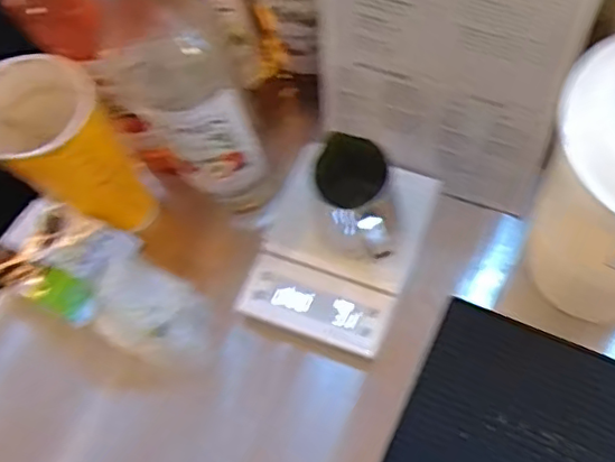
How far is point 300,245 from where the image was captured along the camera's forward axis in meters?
0.580

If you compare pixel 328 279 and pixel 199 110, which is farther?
pixel 328 279

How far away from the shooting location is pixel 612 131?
1.212 ft

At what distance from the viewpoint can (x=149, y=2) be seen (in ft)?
1.643

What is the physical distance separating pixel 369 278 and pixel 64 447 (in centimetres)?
100.5

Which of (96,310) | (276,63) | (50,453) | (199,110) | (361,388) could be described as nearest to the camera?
(199,110)

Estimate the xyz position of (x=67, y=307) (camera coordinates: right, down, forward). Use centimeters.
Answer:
(-18.5, 6.4, 55.7)

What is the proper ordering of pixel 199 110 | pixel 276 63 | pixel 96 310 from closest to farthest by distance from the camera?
pixel 199 110
pixel 96 310
pixel 276 63

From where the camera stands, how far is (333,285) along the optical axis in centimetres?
56.7

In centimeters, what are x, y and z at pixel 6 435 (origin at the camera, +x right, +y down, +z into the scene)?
(-56.5, 40.2, 135.2)

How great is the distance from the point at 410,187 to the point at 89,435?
1.030 meters

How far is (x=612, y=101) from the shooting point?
373mm

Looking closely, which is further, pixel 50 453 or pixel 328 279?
pixel 50 453

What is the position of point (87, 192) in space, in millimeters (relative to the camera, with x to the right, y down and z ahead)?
(-168, -29, 557)

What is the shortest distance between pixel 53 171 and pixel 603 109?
0.396 metres

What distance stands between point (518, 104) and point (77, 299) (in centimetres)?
39.2

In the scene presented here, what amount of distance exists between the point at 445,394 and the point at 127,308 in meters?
0.269

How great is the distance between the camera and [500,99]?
1.657 feet

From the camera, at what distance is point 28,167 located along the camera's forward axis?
505 mm

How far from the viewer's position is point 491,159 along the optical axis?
1.807 feet

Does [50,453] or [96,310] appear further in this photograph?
[50,453]

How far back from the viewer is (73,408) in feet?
4.431

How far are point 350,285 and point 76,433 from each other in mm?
970
